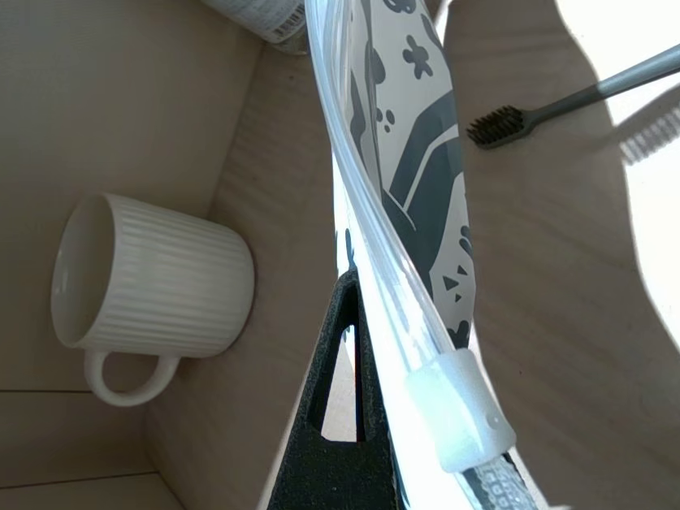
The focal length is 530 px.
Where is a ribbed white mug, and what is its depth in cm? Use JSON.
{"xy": [155, 270], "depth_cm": 28.9}
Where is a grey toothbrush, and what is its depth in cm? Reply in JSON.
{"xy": [505, 132], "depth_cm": 22.9}
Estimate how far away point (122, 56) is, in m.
0.325
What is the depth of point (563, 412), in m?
0.204
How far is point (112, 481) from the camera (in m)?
0.371
